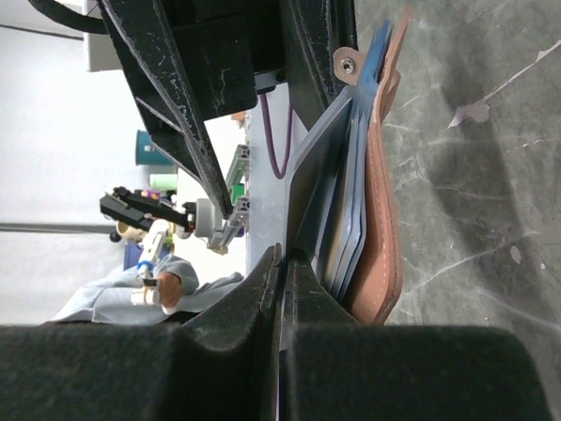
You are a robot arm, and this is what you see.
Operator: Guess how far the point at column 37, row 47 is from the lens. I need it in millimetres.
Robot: 2921 mm
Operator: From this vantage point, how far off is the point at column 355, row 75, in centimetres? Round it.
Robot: 14 cm
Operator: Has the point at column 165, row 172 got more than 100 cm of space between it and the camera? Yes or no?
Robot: yes
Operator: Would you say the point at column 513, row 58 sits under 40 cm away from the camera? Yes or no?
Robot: yes
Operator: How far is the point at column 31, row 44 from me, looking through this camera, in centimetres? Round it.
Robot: 292 cm
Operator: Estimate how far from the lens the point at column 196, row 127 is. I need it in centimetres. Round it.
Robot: 16 cm
